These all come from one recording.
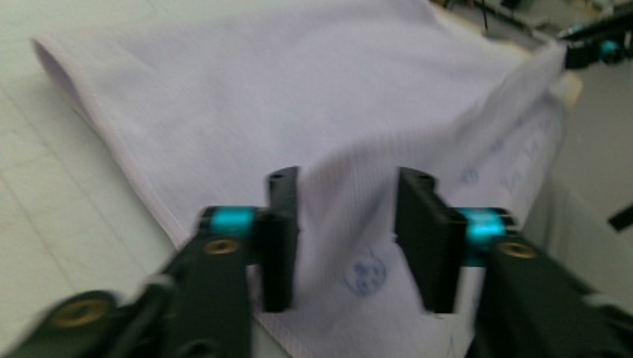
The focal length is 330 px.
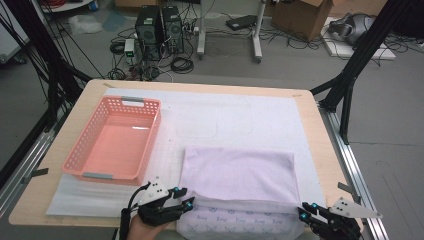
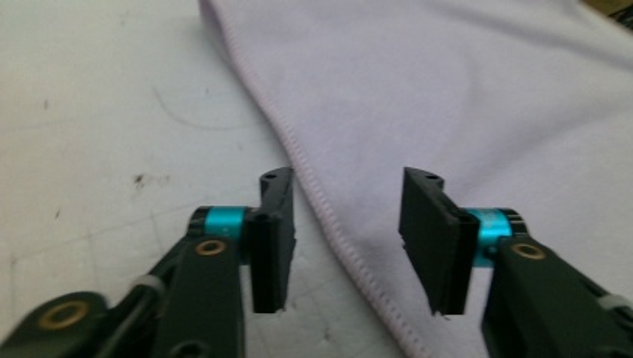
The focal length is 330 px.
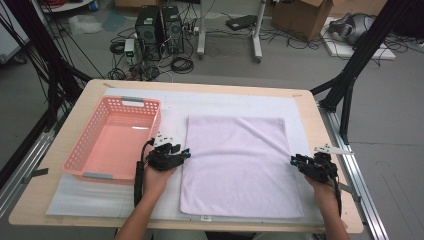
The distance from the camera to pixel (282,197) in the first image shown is 84 mm.
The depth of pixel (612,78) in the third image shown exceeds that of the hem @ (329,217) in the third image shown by 143 mm.
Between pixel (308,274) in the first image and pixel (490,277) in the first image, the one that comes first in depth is pixel (490,277) in the first image.
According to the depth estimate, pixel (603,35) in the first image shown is 273 mm from the camera.
